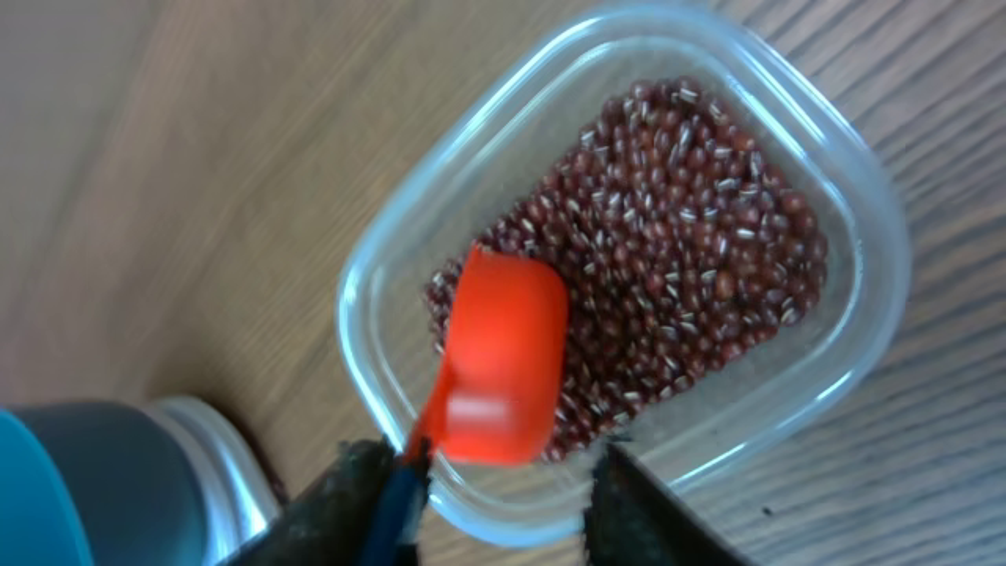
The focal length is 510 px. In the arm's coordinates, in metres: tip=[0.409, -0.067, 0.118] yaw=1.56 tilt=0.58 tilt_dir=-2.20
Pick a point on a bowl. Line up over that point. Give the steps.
Bowl: at (514, 505)
Going straight down, the gripper lands at: (628, 355)
Offset right in the image ≈ -0.027 m
Offset up in the image ≈ -0.046 m
Image right, in the arm's axes = (cos(yaw), sin(yaw)) = (cos(1.56), sin(1.56)) = (0.011, 1.000)
Image up, in the arm's axes = (-sin(yaw), cos(yaw)) = (-1.000, 0.011)
Move = offset right × image right + offset up × image up = -0.027 × (0.011, 1.000) + (-0.046) × (-1.000, 0.011) = (0.046, -0.028) m
New position = tip + move = (0.409, -0.067) + (0.046, -0.028) = (0.455, -0.095) m
Length of the move = √(0.046² + (-0.028)²) = 0.054 m
Lined up before the move (within 0.02 m)? 0.054 ≥ 0.02, so no
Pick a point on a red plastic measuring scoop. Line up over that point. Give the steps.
Red plastic measuring scoop: at (488, 417)
Going straight down, the gripper lands at: (628, 355)
Offset right in the image ≈ -0.026 m
Offset up in the image ≈ -0.010 m
Image right, in the arm's axes = (cos(yaw), sin(yaw)) = (cos(1.56), sin(1.56)) = (0.011, 1.000)
Image up, in the arm's axes = (-sin(yaw), cos(yaw)) = (-1.000, 0.011)
Move = offset right × image right + offset up × image up = -0.026 × (0.011, 1.000) + (-0.010) × (-1.000, 0.011) = (0.010, -0.026) m
New position = tip + move = (0.409, -0.067) + (0.010, -0.026) = (0.419, -0.093) m
Length of the move = √(0.010² + (-0.026)²) = 0.028 m
Lined up before the move (within 0.02 m)? 0.028 ≥ 0.02, so no
